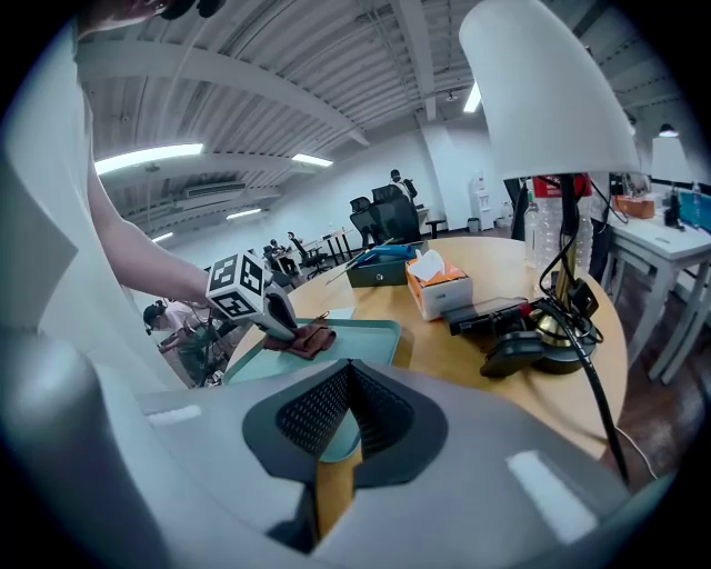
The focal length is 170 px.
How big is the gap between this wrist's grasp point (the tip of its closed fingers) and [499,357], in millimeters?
142

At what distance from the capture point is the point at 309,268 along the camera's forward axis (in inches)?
166.68

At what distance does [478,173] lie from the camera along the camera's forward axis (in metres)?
2.806

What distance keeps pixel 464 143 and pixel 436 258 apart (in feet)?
14.433

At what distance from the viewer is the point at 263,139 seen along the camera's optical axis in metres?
2.403

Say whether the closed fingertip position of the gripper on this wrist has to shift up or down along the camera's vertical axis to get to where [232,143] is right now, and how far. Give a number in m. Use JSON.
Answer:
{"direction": "up", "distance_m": 2.427}

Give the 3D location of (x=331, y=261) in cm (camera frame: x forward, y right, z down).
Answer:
(457.4, -62.5, -44.9)

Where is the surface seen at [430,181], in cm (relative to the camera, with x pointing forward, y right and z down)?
(338.4, 176.9, -223.6)

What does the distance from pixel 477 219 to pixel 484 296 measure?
405.7 centimetres

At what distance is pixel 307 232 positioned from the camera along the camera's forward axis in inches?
194.41

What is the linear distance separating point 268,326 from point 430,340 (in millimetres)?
273

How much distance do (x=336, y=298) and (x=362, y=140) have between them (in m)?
4.216

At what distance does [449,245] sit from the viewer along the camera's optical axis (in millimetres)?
627

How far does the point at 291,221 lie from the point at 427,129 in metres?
4.470

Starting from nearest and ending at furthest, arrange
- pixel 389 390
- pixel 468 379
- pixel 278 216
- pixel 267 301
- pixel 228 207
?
pixel 389 390, pixel 468 379, pixel 267 301, pixel 228 207, pixel 278 216

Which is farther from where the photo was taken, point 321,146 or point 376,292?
point 321,146

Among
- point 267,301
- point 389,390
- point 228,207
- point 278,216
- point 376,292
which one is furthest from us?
point 278,216

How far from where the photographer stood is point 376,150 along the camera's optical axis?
3491mm

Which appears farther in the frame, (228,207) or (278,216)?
(278,216)

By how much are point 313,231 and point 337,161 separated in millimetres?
2079

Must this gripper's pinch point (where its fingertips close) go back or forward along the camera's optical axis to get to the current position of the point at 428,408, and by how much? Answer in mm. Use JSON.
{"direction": "back", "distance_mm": 53}

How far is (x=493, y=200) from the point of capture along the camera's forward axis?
2.885m

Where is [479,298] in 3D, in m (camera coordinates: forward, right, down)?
(0.280, 0.243, 0.040)

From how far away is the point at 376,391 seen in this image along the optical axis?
0.079 m

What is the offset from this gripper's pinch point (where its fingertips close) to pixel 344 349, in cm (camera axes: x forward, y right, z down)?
(18.5, -1.0, 7.8)

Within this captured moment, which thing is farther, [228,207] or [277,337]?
[228,207]

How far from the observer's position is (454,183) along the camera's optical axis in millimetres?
3128
